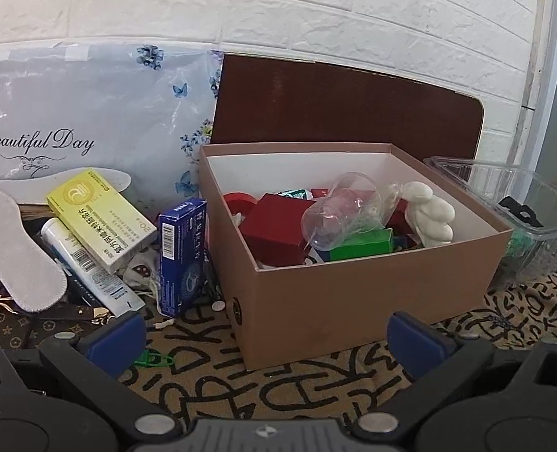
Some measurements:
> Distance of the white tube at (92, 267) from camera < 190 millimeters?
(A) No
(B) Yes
A
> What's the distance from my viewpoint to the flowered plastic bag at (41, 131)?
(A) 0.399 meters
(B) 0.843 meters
A
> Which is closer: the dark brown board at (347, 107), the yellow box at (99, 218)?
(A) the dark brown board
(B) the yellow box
B
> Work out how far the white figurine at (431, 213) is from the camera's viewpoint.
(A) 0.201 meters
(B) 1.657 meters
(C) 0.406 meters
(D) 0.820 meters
C
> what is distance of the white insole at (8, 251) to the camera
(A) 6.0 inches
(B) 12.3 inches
B
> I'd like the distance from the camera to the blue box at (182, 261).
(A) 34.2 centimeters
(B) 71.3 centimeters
A
